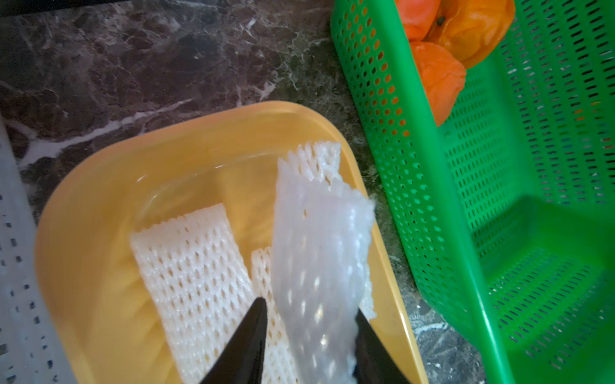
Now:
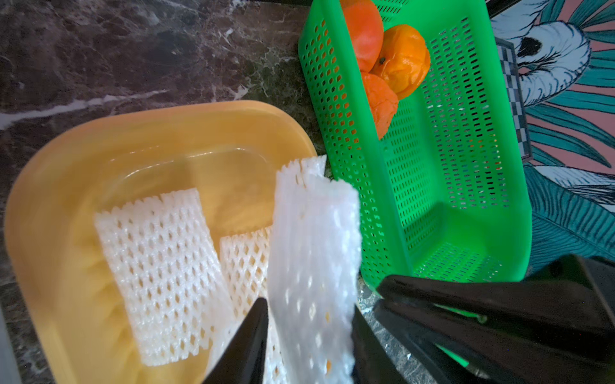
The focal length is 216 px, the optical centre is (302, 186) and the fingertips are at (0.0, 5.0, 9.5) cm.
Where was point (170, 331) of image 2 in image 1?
[202, 354]
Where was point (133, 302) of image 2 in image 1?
[168, 322]
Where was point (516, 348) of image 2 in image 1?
out of view
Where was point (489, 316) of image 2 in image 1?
out of view
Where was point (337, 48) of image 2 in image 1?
[377, 17]
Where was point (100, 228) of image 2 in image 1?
[135, 247]
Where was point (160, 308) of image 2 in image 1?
[193, 330]
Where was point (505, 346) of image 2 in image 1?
out of view
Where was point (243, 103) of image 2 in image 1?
[266, 105]
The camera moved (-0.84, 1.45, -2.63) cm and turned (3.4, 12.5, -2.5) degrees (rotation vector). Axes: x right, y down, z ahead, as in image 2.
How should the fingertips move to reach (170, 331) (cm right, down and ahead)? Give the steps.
Match in image 1: (202, 354)
Lens distortion: small
Without the rotation = (202, 354) rotated by (-3.4, -12.5, 2.5) degrees = (119, 397)
Disparity in y = 397 - 331 = 66 px
Pixels from centre = 397 - 186 = 211 px
Depth = (focal length * move down - pixels from centre * move ahead) / disparity = (216 * 1.45 - 211 * (-2.63)) / 66 = (313.2 - (-554.93)) / 66 = 868.13 / 66 = 13.2 cm
Right of the camera: about -8.1 cm
Down from the camera: about 8.3 cm
Offset = (right, down, depth) - fingertips = (-8.1, 8.3, 13.2) - (0.0, 5.0, 9.5) = (-8.1, 3.3, 3.7) cm
Would the fingertips close on that exact spot? no
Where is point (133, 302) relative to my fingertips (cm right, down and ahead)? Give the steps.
Match in image 1: (168, 322)
Lens distortion: small
Without the rotation = (168, 322) rotated by (-3.4, -12.5, 2.5) degrees = (74, 362)
Disparity in y = 362 - 302 = 60 px
Pixels from centre = 362 - 186 = 176 px
Depth = (focal length * move down - pixels from centre * move ahead) / disparity = (216 * 1.45 - 176 * (-2.63)) / 60 = (313.2 - (-462.88)) / 60 = 776.08 / 60 = 12.9 cm
Right of the camera: about -10.1 cm
Down from the camera: about 6.5 cm
Offset = (right, down, depth) - fingertips = (-10.1, 6.5, 12.9) - (0.0, 5.0, 9.5) = (-10.1, 1.5, 3.4) cm
Would the fingertips close on that exact spot? no
